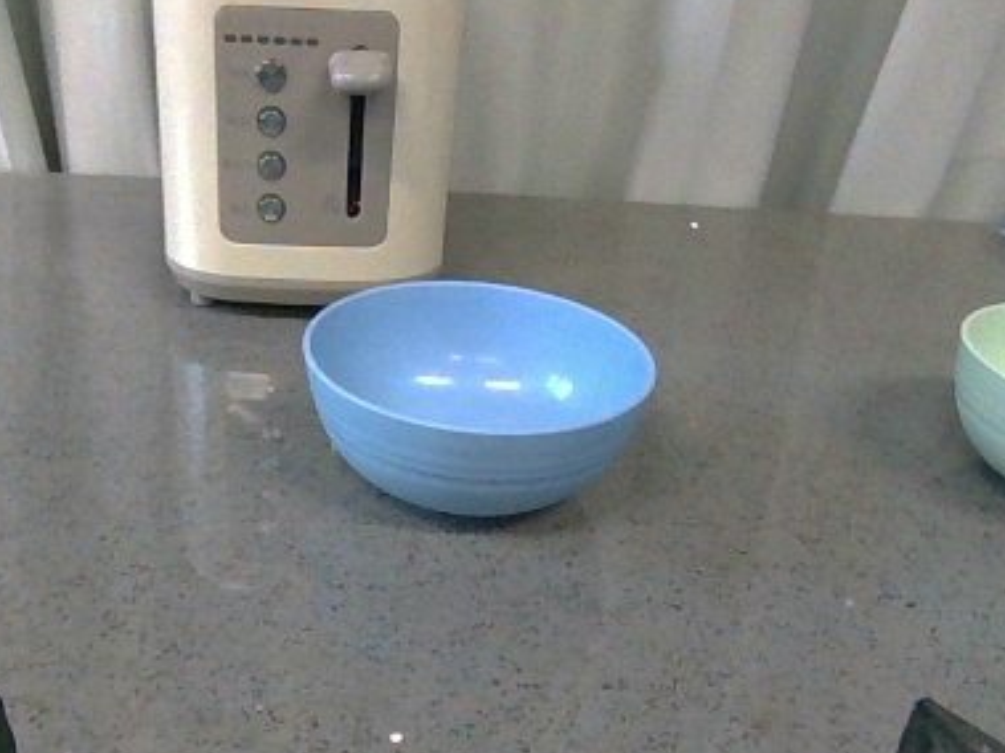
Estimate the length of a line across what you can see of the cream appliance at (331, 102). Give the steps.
Actual size ~ 14.2 cm
Edge pixels: (160, 102), (452, 102)
Size in the image = 452 - 160 = 292 px
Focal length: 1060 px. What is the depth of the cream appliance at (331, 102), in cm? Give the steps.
Distance from the camera = focal length * actual size / size in the image = 1060 * 14.2 / 292 = 51.5 cm
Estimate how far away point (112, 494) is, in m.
0.417
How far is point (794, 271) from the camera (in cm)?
68.1
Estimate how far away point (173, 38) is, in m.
0.494
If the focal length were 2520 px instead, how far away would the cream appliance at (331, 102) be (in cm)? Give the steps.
Distance from the camera = focal length * actual size / size in the image = 2520 * 14.2 / 292 = 122.5 cm
